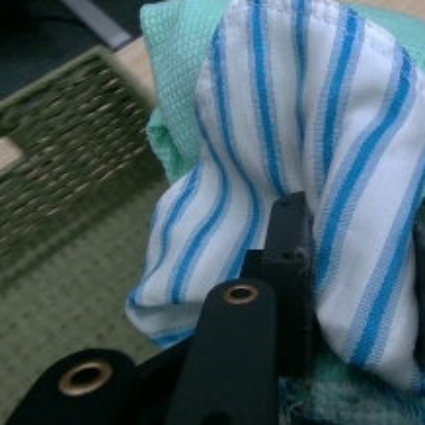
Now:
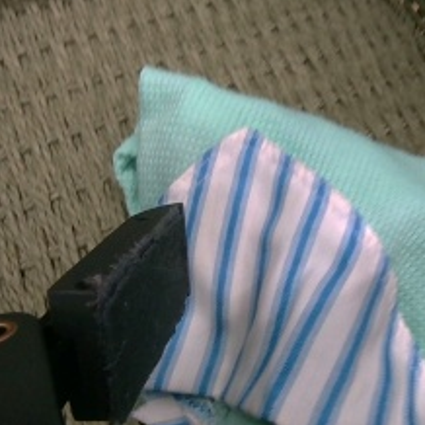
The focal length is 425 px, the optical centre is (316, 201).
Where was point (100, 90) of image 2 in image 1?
[54, 341]
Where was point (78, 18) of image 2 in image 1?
[28, 295]
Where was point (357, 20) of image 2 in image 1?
hidden
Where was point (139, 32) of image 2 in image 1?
[68, 291]
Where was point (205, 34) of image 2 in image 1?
[110, 276]
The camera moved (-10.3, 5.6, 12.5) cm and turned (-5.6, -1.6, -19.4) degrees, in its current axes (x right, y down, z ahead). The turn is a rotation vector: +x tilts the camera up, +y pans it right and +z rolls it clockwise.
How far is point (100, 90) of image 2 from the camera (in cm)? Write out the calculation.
Same point in image 1: (54, 341)
Lens distortion: small
Corrected for the turn = (54, 341) rotated by (5.6, 1.6, 19.4) degrees = (51, 206)
Disparity in y = 206 - 90 = 116 px
Pixels from centre = 206 - 201 = 5 px
Depth = (focal length · move down - pixels from centre · move ahead) / disparity = (425 · 5.6 - 5 · 12.5) / 116 = (2380 - 62.5) / 116 = 2317.5 / 116 = 20.0 cm
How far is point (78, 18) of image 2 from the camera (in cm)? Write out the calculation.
Same point in image 1: (28, 295)
Lens distortion: small
Corrected for the turn = (28, 295) rotated by (5.6, 1.6, 19.4) degrees = (39, 156)
Disparity in y = 156 - 18 = 138 px
Pixels from centre = 156 - 201 = -45 px
Depth = (focal length · move down - pixels from centre · move ahead) / disparity = (425 · 5.6 - (-45) · 12.5) / 138 = (2380 - (-562.5)) / 138 = 2942.5 / 138 = 21.3 cm
